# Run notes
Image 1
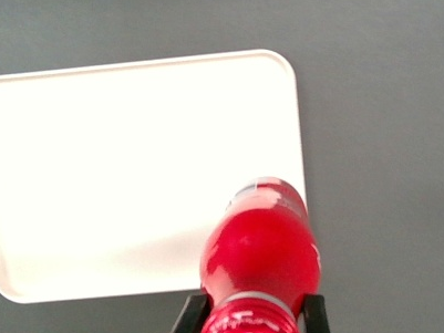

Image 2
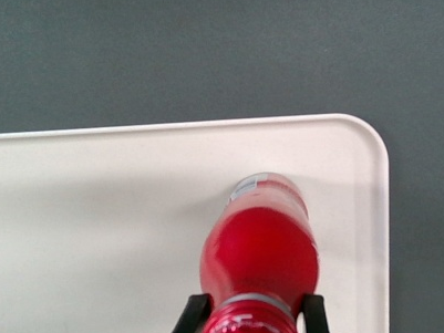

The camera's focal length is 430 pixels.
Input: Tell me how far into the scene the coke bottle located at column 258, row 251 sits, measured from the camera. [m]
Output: approx. 0.152 meters
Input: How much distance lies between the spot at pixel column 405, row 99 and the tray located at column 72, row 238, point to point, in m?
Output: approx. 0.243 meters
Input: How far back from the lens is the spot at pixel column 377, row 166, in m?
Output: approx. 0.277 meters
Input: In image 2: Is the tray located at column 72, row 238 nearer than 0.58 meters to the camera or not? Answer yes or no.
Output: yes
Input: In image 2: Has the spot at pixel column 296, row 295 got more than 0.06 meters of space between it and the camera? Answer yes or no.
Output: yes
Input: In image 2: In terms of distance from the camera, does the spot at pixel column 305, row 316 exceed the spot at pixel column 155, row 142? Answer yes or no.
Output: no
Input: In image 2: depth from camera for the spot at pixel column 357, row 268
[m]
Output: approx. 0.292 meters
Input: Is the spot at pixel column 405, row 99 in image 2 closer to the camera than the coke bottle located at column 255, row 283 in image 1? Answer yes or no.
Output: no
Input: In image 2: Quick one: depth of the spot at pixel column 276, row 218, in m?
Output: approx. 0.171 meters
